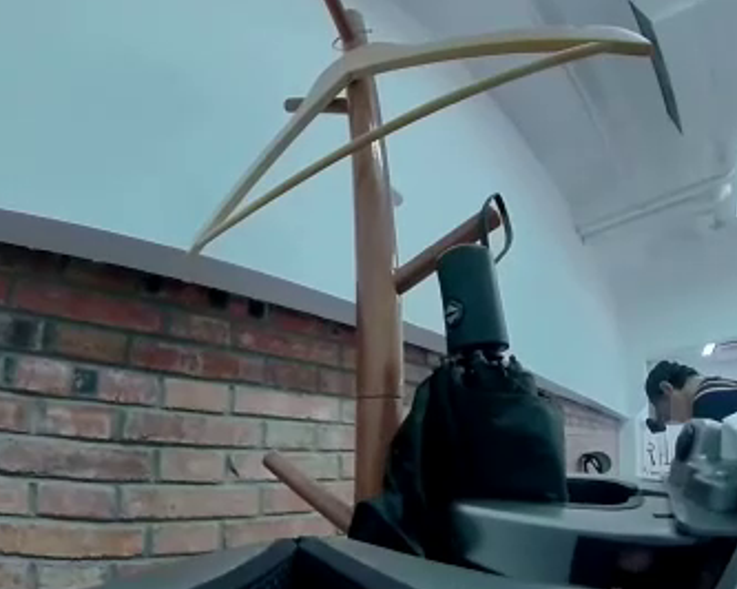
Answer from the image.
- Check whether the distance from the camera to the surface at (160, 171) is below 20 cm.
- No.
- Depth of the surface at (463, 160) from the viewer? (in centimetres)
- About 120.3 cm.
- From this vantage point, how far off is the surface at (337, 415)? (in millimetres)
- About 639 mm.
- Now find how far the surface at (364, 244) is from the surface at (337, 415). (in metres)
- About 0.472 m.
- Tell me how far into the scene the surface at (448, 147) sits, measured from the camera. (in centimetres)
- About 114.2 cm.
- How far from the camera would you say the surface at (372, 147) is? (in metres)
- About 0.303 m.
